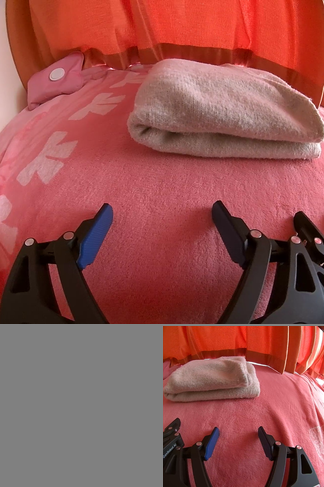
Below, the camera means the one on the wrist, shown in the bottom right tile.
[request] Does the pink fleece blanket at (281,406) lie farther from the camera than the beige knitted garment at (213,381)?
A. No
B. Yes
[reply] B
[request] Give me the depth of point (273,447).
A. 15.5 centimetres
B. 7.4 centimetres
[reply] B
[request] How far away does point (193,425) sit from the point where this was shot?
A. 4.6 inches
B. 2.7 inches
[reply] A
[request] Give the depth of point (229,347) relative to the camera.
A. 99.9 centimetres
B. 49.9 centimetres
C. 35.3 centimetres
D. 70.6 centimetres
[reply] C
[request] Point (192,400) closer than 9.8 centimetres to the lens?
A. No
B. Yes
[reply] A
